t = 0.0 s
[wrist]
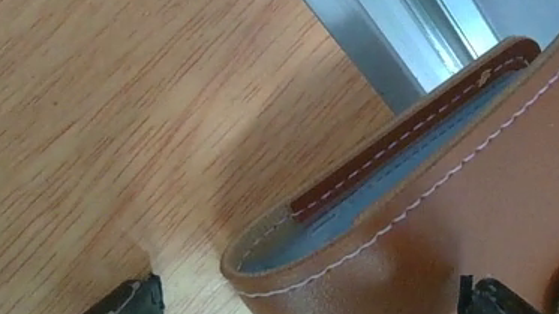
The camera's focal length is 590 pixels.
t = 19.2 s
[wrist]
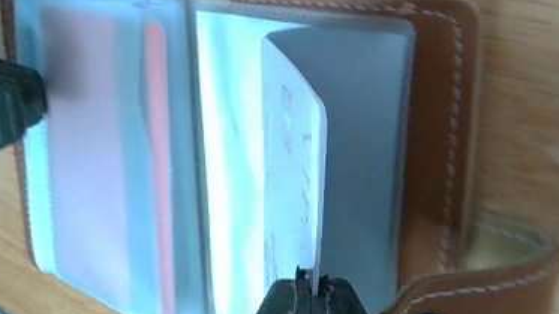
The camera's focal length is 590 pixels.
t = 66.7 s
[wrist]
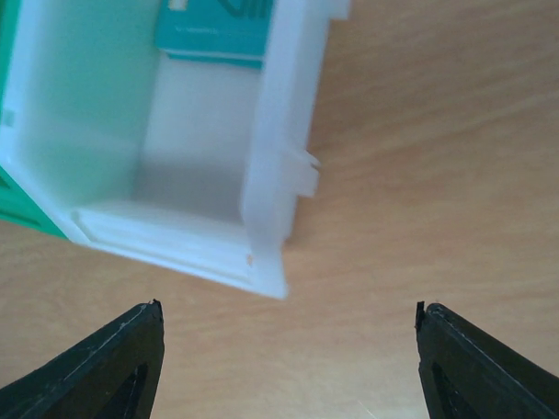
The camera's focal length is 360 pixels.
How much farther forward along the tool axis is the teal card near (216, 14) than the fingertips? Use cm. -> 15.0
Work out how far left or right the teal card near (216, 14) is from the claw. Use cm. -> left by 4.1
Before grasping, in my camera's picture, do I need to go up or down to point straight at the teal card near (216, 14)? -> up
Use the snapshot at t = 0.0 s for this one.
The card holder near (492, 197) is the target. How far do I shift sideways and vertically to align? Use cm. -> right by 3.0, up by 1.4
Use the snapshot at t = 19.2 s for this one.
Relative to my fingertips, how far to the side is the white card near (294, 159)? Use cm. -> left by 0.3
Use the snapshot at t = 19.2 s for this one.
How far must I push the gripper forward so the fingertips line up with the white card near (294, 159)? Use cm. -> 1.2
